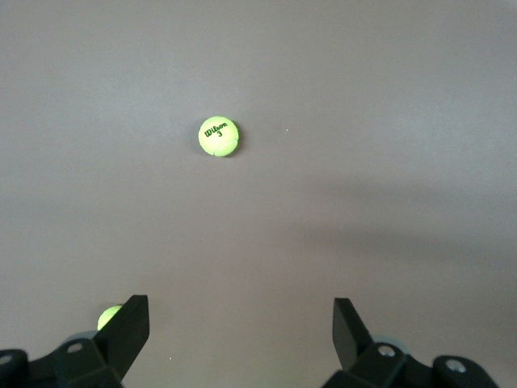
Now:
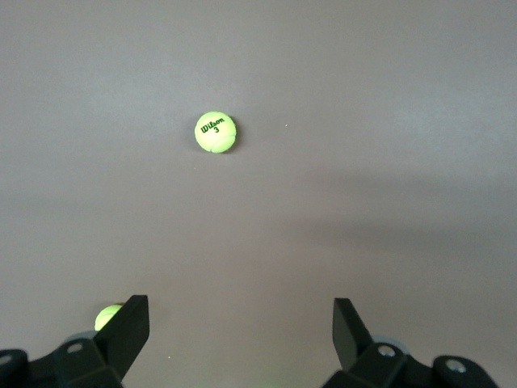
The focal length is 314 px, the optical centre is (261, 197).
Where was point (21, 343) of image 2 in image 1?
[21, 344]
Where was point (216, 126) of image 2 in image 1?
[220, 130]
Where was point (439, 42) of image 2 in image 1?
[435, 51]
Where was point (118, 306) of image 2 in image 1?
[119, 307]
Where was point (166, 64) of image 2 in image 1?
[170, 70]
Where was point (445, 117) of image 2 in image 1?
[442, 123]
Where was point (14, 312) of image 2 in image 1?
[17, 313]
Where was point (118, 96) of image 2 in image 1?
[124, 101]
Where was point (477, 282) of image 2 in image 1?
[475, 285]
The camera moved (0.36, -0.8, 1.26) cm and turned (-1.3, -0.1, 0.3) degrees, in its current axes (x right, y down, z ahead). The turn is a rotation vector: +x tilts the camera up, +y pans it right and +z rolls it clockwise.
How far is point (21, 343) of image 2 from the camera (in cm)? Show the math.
Match in image 1: (21, 344)
Lens distortion: small
Corrected for the turn = (21, 344) rotated by (1.3, 0.1, -0.3) degrees = (25, 336)
Disparity in y = 336 - 343 = -7 px, too small to triangulate
Depth by eye: about 66.1 cm
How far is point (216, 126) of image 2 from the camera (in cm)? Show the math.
Match in image 1: (220, 130)
Lens distortion: small
Corrected for the turn = (220, 130) rotated by (1.3, 0.1, -0.3) degrees = (220, 123)
Disparity in x = 220 - 216 = 4 px, too small to triangulate
Depth by eye: about 50.5 cm
